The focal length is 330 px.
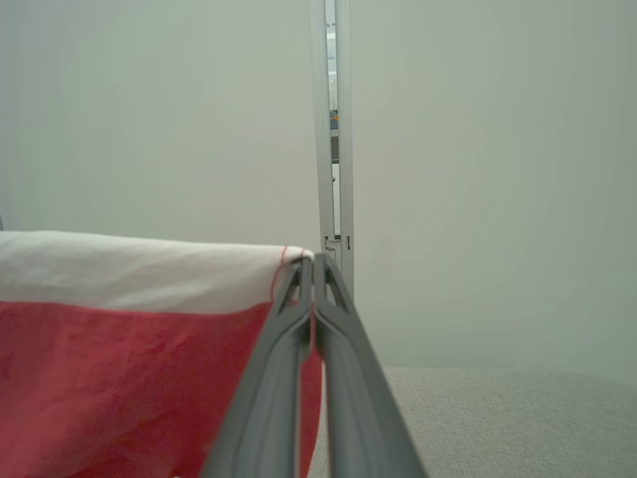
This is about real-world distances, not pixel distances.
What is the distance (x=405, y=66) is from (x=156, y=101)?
1.973 ft

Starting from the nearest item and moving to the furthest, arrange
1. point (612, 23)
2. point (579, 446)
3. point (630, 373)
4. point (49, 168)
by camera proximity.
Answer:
point (579, 446), point (612, 23), point (630, 373), point (49, 168)

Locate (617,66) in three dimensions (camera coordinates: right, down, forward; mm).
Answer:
(601, -348, 657)

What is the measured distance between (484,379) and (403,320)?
358mm

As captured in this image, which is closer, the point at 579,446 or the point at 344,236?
the point at 579,446

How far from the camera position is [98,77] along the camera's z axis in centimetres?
79.9

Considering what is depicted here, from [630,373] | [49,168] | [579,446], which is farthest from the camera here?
[49,168]

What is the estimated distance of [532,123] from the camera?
703mm

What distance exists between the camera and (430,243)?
0.79 meters

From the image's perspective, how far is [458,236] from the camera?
773mm

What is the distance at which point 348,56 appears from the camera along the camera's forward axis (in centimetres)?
72.5

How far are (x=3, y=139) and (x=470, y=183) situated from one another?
1261 millimetres

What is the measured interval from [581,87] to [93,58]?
1125mm

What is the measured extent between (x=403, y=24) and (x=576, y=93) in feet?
1.26

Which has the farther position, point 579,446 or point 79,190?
point 79,190

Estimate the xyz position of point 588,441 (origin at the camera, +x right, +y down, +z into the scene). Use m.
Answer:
(0.296, 0.222, 0.358)

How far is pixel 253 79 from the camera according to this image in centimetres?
76.0

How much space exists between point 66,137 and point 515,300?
1226 millimetres

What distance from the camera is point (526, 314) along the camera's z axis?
785mm

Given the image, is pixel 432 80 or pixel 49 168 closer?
pixel 432 80

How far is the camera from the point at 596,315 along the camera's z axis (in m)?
0.76

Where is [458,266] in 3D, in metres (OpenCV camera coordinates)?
(0.330, 0.066, 0.786)

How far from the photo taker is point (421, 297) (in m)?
0.81
